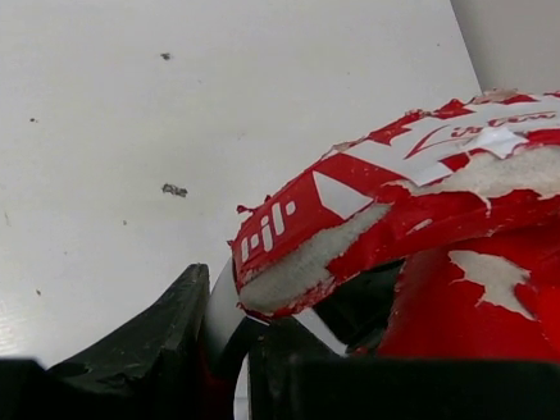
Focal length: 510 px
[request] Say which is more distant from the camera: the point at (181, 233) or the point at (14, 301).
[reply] point at (181, 233)
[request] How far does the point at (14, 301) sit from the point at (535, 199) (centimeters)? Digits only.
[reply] 48.3
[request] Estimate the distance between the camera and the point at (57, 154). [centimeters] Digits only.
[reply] 51.1
